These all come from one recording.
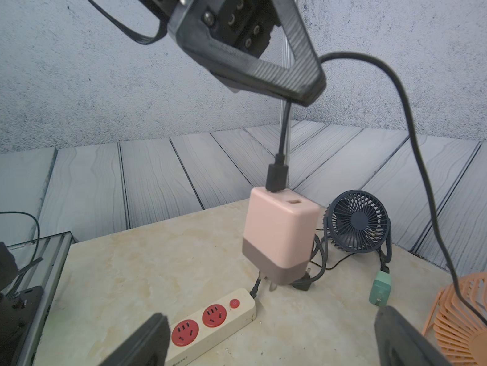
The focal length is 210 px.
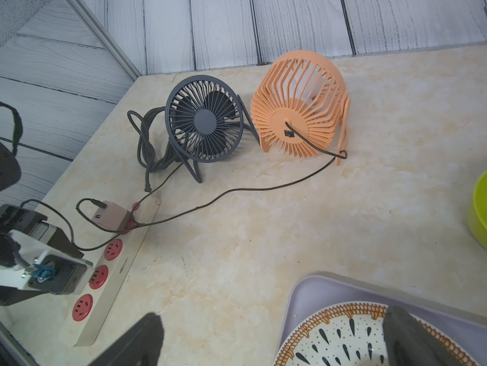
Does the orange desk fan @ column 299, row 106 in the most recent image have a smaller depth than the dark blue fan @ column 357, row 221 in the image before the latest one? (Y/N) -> Y
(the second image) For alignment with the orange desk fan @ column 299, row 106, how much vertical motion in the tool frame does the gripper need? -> 6.4 cm up
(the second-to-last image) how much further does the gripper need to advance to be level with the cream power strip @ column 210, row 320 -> 13.5 cm
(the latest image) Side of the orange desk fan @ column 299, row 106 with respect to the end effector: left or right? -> Right
